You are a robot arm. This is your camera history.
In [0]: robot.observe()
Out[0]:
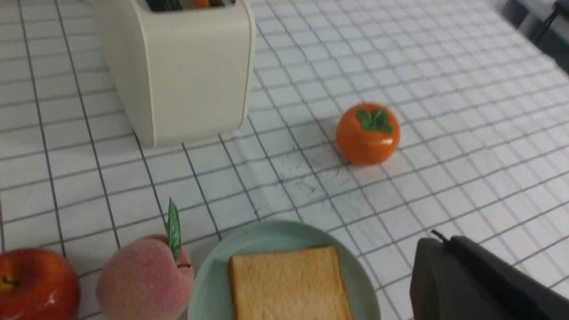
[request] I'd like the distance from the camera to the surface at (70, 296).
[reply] 32.0 cm.
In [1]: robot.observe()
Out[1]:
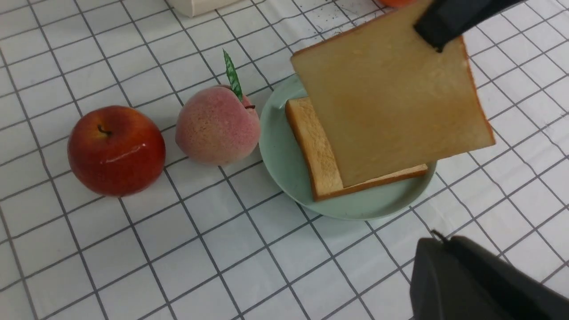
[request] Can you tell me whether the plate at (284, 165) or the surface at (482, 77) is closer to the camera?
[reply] The plate at (284, 165).
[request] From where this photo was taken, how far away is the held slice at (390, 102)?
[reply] 28.4 cm.
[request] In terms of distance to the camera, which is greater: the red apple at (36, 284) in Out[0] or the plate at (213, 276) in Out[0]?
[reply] The plate.
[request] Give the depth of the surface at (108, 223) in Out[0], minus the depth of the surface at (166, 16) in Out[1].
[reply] -10.1 cm.
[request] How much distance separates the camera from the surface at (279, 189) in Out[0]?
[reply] 50.2 cm.
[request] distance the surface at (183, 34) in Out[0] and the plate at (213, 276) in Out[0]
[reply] 23.3 cm.
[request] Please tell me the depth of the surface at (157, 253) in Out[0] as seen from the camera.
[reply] 32.1 cm.
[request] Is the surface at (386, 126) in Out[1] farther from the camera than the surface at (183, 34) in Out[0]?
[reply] Nope.
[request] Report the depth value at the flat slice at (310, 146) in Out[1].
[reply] 39.3 cm.
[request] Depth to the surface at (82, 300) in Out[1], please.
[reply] 34.1 cm.
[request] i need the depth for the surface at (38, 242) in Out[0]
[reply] 39.0 cm.
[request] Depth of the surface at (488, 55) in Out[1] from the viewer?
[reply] 54.7 cm.
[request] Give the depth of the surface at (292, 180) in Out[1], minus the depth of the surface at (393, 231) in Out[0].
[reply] -9.6 cm.
